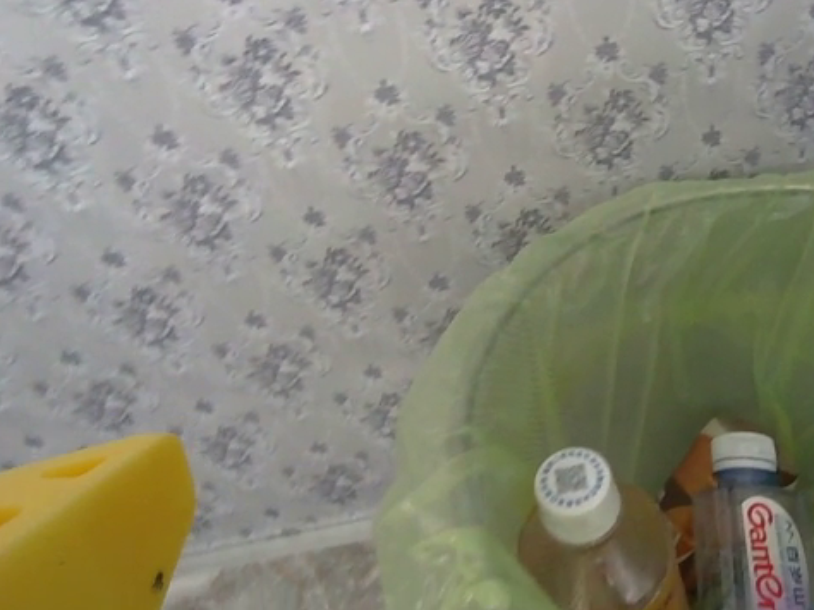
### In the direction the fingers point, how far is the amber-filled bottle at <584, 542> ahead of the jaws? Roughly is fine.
10 cm

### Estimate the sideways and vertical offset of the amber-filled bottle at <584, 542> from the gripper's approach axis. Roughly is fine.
Right by 3 cm; down by 14 cm

